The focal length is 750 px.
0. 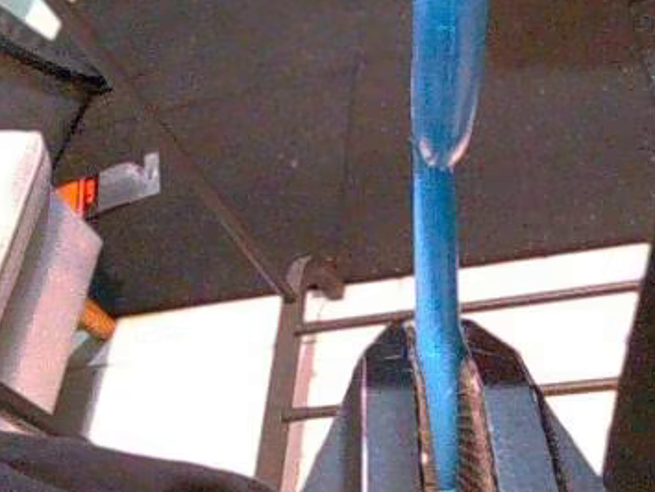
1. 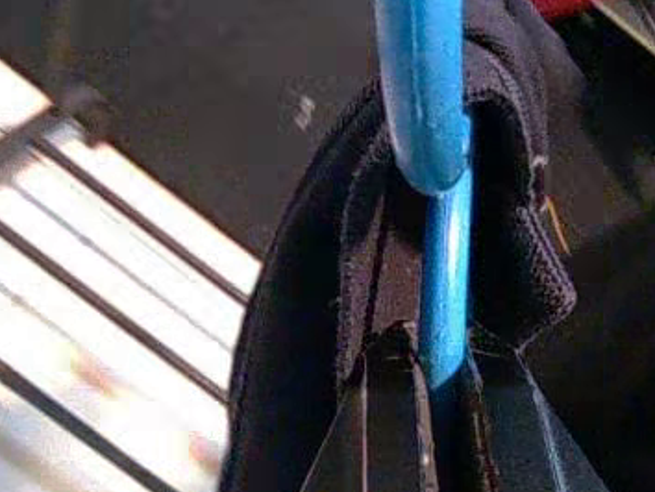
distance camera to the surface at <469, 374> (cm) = 8.8
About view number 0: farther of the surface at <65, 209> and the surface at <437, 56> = surface at <65, 209>
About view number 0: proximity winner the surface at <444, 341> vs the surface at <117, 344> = surface at <444, 341>
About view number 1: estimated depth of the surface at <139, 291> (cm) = 90.8
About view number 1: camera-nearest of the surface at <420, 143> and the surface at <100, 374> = surface at <420, 143>
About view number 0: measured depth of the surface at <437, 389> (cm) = 8.9
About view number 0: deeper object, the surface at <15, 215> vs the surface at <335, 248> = surface at <335, 248>
